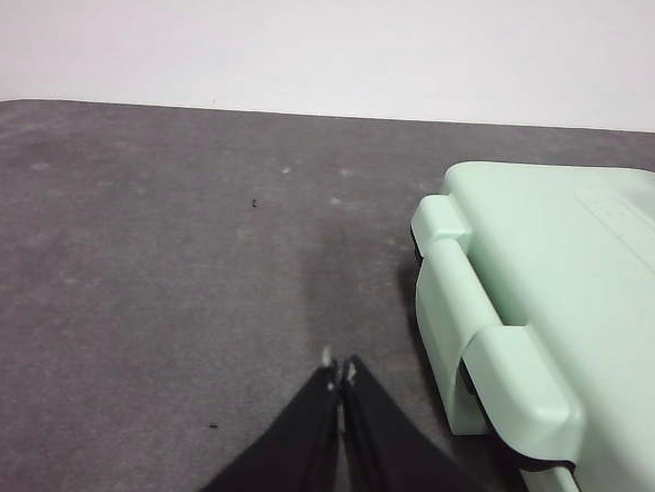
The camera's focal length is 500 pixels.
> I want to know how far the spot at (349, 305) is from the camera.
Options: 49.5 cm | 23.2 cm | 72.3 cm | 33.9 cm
33.9 cm
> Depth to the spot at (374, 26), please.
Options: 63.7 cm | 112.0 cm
63.7 cm
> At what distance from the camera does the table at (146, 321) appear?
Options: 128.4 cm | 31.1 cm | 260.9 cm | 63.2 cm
31.1 cm
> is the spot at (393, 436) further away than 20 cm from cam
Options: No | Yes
No
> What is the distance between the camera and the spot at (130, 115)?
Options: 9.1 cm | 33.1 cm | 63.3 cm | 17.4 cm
63.3 cm
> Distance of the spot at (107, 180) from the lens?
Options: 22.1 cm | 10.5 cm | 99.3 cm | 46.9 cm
46.9 cm
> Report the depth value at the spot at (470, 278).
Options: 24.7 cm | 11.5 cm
24.7 cm
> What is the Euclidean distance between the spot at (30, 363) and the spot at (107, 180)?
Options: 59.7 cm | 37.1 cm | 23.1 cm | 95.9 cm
23.1 cm
